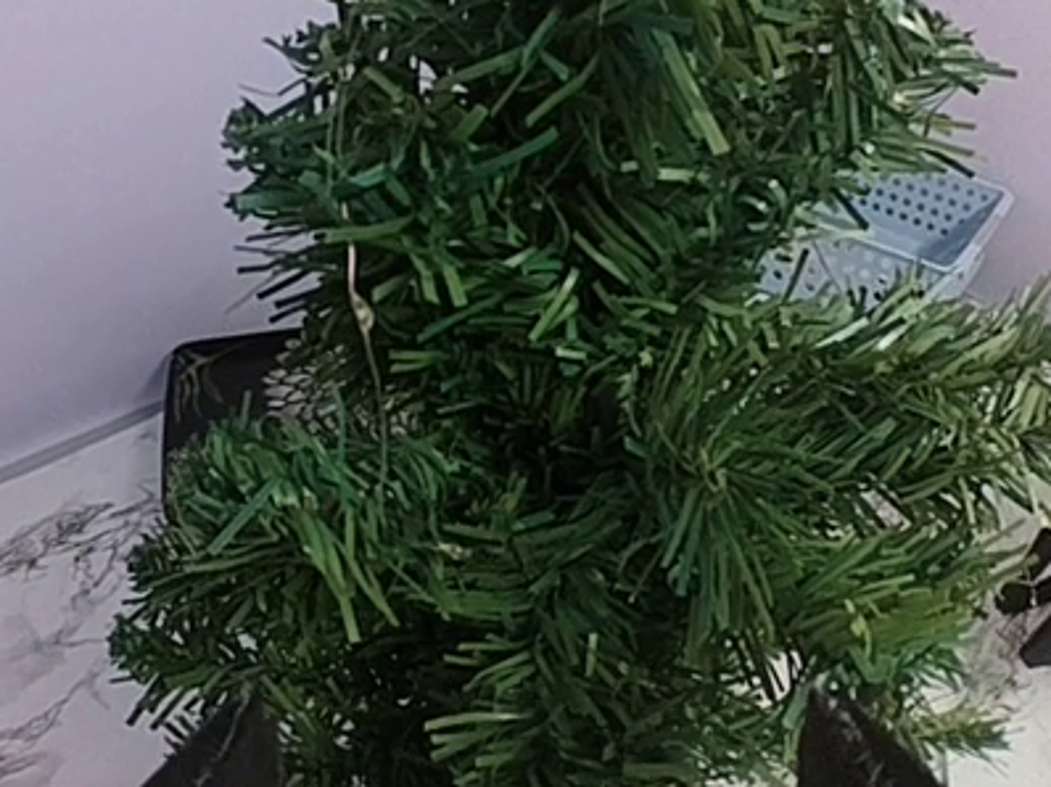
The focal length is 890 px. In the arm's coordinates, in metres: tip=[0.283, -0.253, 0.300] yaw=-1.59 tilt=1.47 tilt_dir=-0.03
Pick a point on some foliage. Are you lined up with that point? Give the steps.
Foliage: pixel (598, 503)
Going straight down, the gripper lands: below the image
Gap right in the image ≈ 0.012 m
Gap up in the image ≈ 0.061 m
Image right, in the arm's axes = (cos(yaw), sin(yaw)) = (cos(-1.59), sin(-1.59)) = (-0.019, -1.000)
Image up, in the arm's axes = (-sin(yaw), cos(yaw)) = (1.000, -0.019)
Move = gap right × image right + gap up × image up = 0.012 × (-0.019, -1.000) + 0.061 × (1.000, -0.019) = (0.061, -0.013) m
Goal = tip + move = (0.283, -0.253) + (0.061, -0.013) = (0.344, -0.266) m
Length of the move = √(0.061² + (-0.013)²) = 0.062 m
Lined up (within 0.02 m)? 0.062 ≥ 0.02, so no
